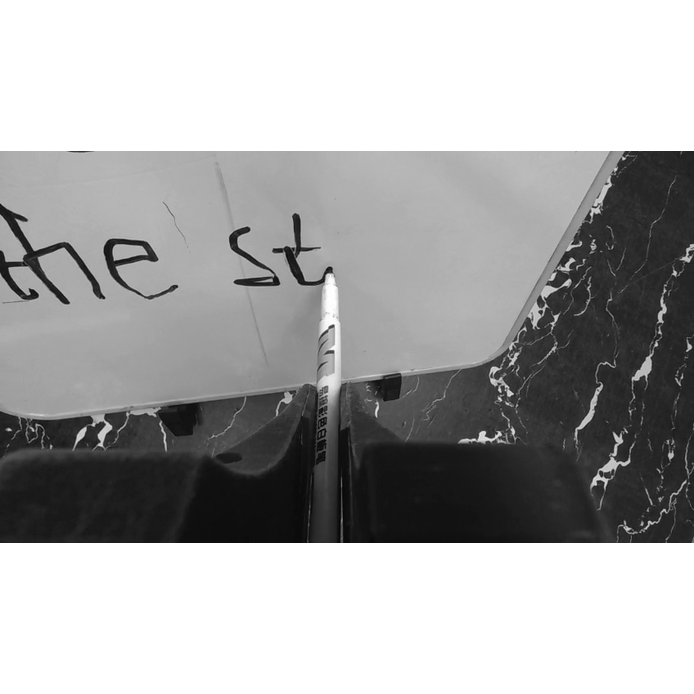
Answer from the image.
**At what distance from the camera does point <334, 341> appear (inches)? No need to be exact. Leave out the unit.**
6

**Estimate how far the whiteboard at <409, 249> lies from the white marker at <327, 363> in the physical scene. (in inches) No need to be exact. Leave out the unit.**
3

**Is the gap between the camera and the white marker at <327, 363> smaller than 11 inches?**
Yes.

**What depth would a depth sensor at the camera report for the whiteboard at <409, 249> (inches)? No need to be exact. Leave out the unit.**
7

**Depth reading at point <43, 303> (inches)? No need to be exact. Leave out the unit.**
7

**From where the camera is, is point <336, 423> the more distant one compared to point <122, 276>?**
No.

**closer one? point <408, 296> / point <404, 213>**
point <404, 213>

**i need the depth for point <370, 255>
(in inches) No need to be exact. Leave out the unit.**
7

